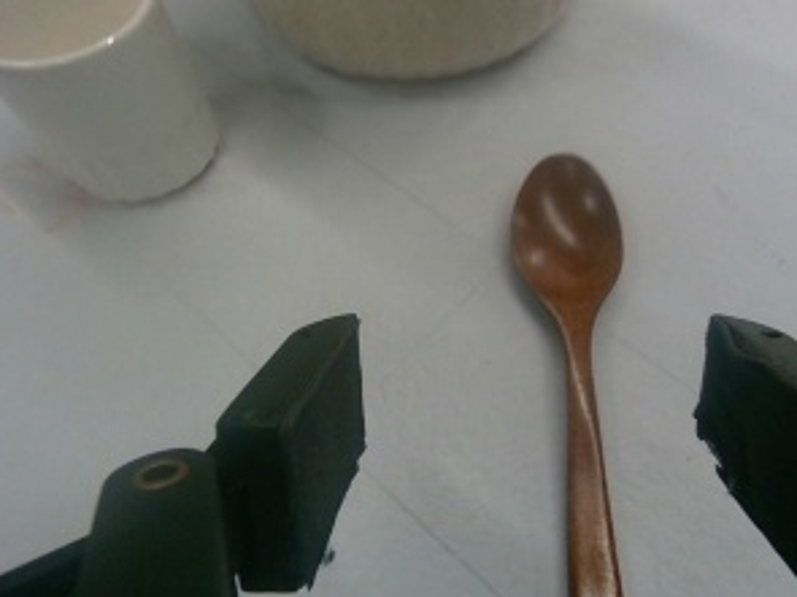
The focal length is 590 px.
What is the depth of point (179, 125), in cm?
22.5
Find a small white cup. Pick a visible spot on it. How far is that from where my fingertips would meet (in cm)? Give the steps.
Where the fingertips would meet: pixel (526, 357), depth ≈ 11.2 cm
Small white cup: pixel (95, 93), depth ≈ 19.3 cm
Forward = object depth − fingertip depth = 19.3 − 11.2 = 8.1 cm
Right of the fingertips ≈ -13.6 cm
Down from the fingertips ≈ -8.3 cm
Straight-line distance = √(forward² + right² + down²) = √(8.1² + (-13.6)² + (-8.3)²) = 17.9 cm
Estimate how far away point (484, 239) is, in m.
0.233
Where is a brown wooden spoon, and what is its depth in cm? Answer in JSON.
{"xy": [576, 355], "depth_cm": 20.2}
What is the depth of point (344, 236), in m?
0.234
